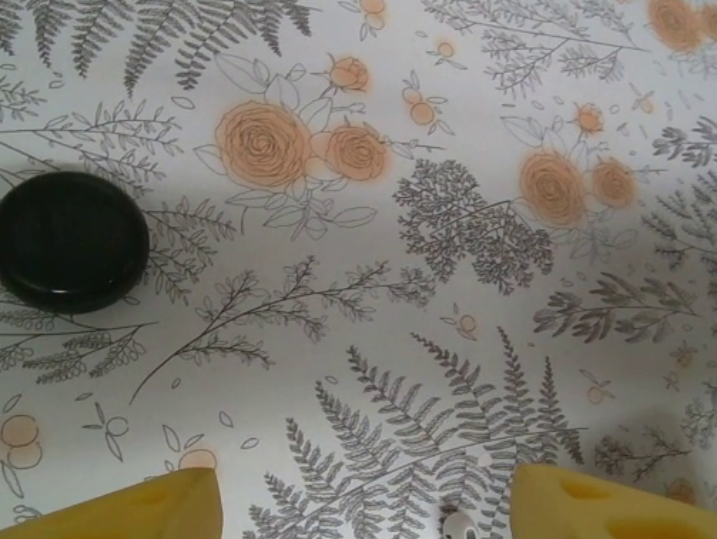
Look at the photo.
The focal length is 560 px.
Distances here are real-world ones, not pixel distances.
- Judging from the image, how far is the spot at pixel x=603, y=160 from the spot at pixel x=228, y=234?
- Approximately 20.8 cm.
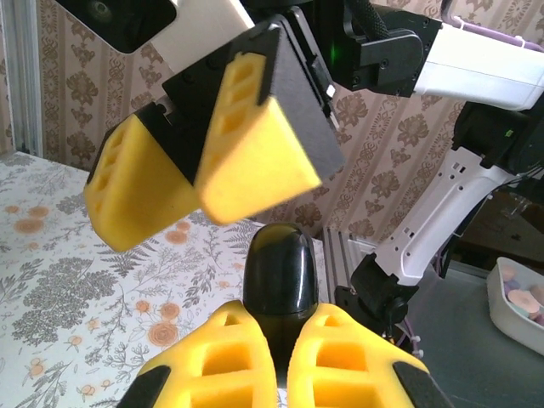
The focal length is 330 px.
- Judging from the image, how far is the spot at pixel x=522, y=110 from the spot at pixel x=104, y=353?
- Approximately 56.3 cm.
